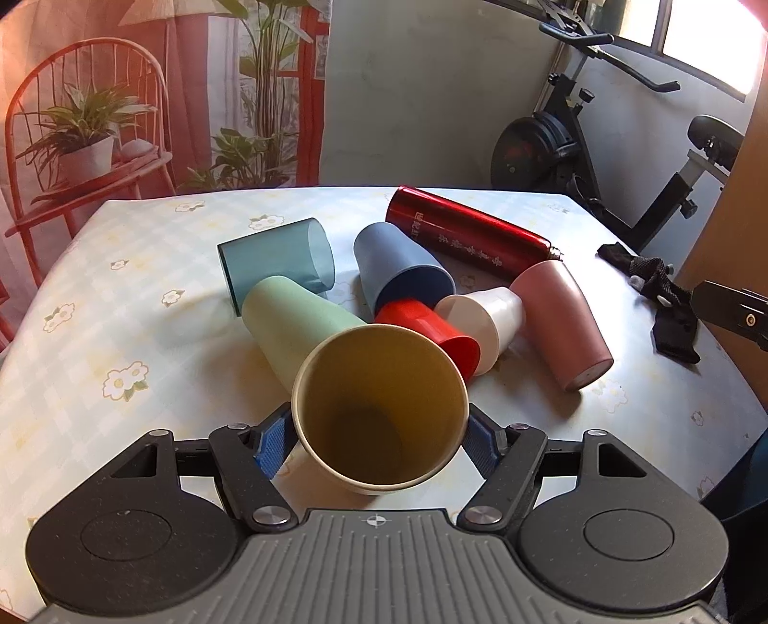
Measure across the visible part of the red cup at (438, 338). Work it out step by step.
True size ≈ 8.3 cm
Endpoints: (386, 304), (477, 364)
Apparent size = √((477 − 386)² + (364 − 304)²) = 109 px
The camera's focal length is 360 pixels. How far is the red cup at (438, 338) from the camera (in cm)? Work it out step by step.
Distance = focal length × true size / apparent size = 360 × 8.3 / 109 = 27.4 cm
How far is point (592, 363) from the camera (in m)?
0.25
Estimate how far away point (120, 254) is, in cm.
35.8
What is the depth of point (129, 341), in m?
0.27
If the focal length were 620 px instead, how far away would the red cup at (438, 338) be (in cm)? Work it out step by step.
Distance = focal length × true size / apparent size = 620 × 8.3 / 109 = 47.2 cm
